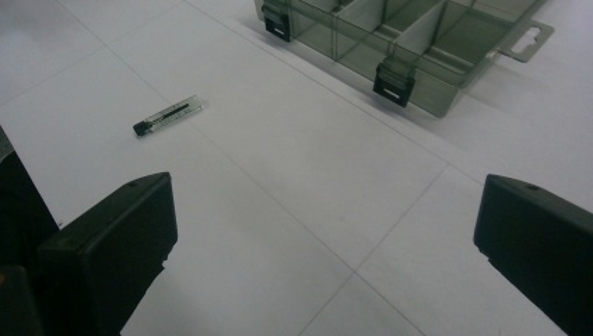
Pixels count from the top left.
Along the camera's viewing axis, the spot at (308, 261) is 17.2 centimetres out.
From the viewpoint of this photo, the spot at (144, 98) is 24.9 centimetres away.
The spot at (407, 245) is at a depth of 17.1 centimetres.
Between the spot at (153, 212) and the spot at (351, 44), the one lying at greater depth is the spot at (351, 44).
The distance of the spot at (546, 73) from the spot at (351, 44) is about 14.8 centimetres.
